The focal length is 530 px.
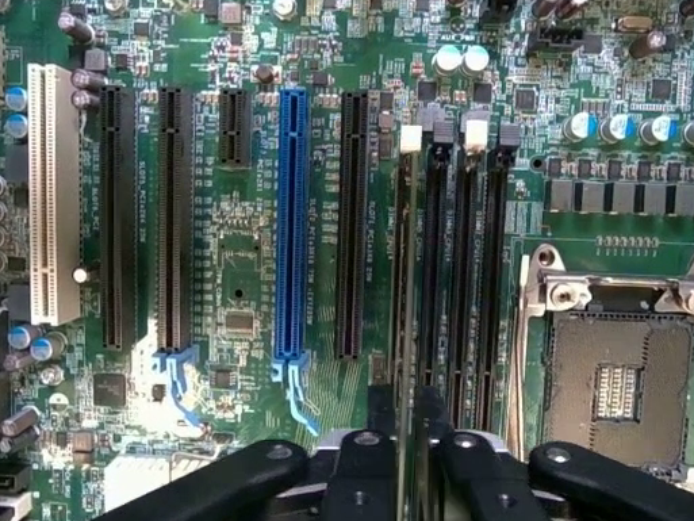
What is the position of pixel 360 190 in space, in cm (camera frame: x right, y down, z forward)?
(0.5, -2.4, 18.0)

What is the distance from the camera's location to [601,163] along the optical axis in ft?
0.584

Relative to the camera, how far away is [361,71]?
180 millimetres

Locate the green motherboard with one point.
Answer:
(255, 274)

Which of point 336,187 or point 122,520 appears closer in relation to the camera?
point 122,520

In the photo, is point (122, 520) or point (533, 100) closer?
point (122, 520)

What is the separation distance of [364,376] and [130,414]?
0.086m

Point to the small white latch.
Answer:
(409, 136)

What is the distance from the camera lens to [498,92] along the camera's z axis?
17.8 centimetres

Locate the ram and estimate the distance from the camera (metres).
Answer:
(406,274), 0.182 metres

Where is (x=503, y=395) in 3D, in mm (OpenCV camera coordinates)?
(55, 48, 187)

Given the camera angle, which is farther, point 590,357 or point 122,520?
point 590,357

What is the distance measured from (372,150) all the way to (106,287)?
10.2 cm

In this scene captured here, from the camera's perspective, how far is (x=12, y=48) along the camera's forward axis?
0.183 m

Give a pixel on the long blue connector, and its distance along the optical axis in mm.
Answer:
(291, 223), 179 mm

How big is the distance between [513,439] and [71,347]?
0.161 meters

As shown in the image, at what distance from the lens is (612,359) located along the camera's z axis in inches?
7.21

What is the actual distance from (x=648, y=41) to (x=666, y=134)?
0.099 feet

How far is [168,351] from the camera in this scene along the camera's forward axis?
0.600 feet

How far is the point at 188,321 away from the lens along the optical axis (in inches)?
7.40

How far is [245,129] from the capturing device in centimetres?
17.7

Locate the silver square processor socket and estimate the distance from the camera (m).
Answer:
(627, 367), 0.184 m
